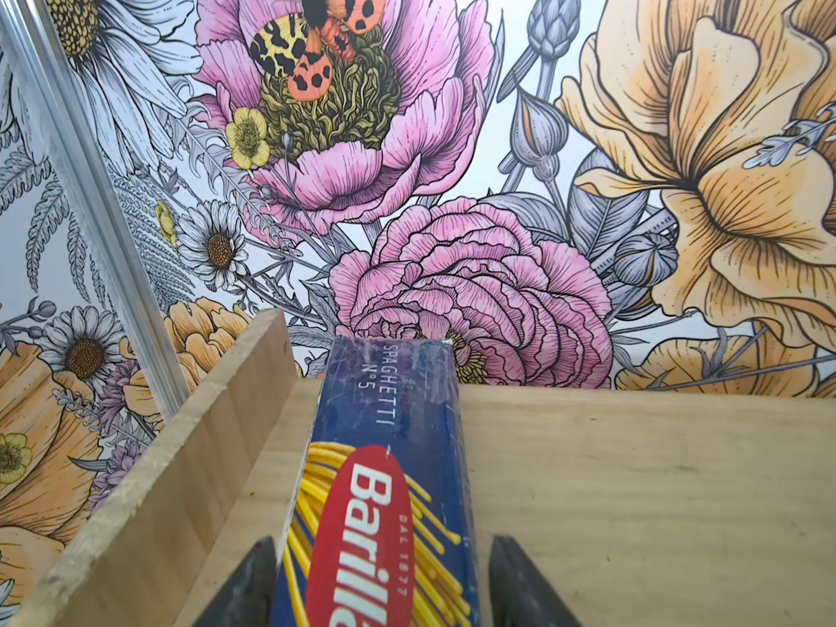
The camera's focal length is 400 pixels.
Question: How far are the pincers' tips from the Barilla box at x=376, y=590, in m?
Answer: 0.030

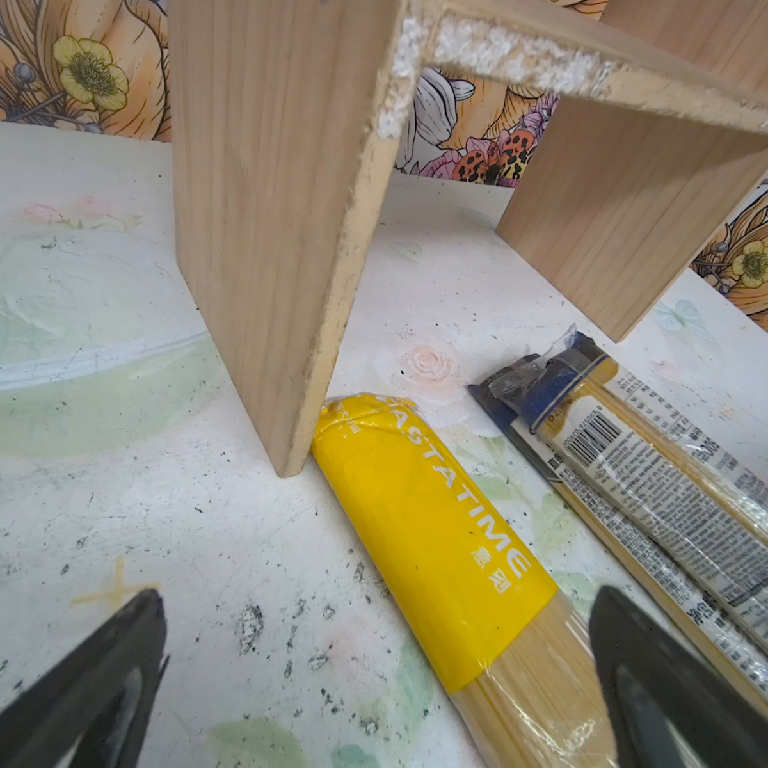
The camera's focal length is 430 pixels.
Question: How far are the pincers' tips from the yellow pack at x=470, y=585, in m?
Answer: 0.134

